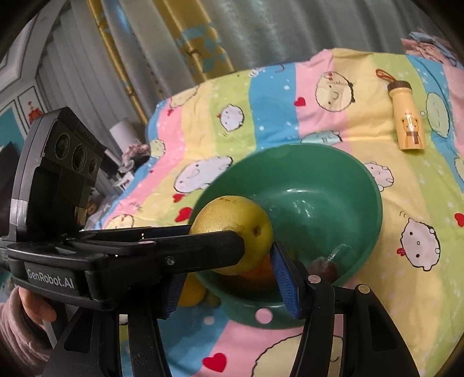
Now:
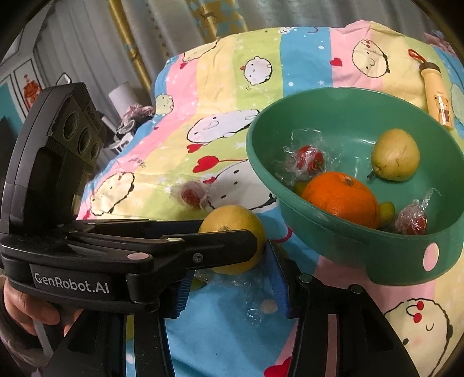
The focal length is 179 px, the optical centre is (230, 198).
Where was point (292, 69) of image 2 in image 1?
[261, 114]
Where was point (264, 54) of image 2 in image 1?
[235, 101]
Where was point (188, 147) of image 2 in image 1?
[173, 196]
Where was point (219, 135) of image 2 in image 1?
[198, 186]
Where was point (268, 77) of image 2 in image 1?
[241, 123]
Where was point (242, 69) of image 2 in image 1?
[218, 116]
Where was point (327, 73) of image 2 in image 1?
[292, 115]
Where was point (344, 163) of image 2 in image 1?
[283, 216]
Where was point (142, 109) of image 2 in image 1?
[140, 147]
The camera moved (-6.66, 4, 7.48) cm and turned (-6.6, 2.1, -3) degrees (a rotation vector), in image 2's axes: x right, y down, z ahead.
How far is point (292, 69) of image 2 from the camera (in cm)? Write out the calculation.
Match in image 1: (261, 114)
Lens distortion: too large to triangulate
Estimated depth ~ 31.3 cm
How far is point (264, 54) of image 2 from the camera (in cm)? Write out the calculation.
Match in image 1: (235, 101)
Lens distortion: too large to triangulate
Estimated depth ~ 32.0 cm
